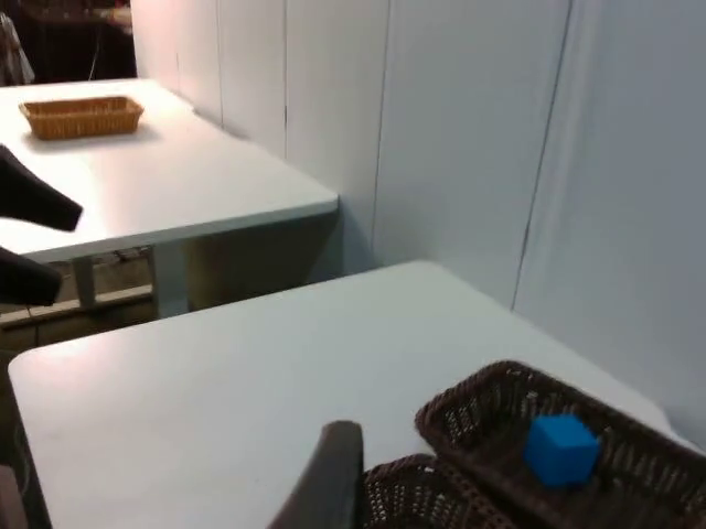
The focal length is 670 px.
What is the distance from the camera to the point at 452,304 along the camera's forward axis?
1.050 metres

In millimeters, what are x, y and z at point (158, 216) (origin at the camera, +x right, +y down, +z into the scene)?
(-365, -127, 1275)

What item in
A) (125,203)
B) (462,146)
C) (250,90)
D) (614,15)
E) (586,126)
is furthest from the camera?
(250,90)

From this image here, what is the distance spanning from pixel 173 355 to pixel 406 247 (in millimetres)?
518

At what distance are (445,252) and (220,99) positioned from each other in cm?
97.9

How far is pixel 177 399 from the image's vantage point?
31.69 inches

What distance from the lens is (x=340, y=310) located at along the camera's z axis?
1.016 metres

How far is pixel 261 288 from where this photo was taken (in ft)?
5.678

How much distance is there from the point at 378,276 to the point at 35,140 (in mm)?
1027

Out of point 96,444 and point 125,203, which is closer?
point 96,444

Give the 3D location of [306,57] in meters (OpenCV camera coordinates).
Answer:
(-0.095, -0.472, 1.410)

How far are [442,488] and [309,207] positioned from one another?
849 mm

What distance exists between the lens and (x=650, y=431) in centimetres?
69.6

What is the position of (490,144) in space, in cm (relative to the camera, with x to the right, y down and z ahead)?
(20.8, -20.8, 100.8)

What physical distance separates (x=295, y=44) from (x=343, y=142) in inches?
10.12

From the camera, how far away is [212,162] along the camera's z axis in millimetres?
1576

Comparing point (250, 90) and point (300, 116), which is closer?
point (300, 116)

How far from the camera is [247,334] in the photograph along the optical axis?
37.06 inches

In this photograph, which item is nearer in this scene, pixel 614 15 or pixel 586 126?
pixel 614 15

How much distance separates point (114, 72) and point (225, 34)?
193.1 cm

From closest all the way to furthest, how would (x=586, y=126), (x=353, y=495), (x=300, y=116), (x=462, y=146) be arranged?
1. (x=353, y=495)
2. (x=586, y=126)
3. (x=462, y=146)
4. (x=300, y=116)

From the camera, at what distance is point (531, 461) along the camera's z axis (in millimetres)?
710

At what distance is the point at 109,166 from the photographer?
1506mm
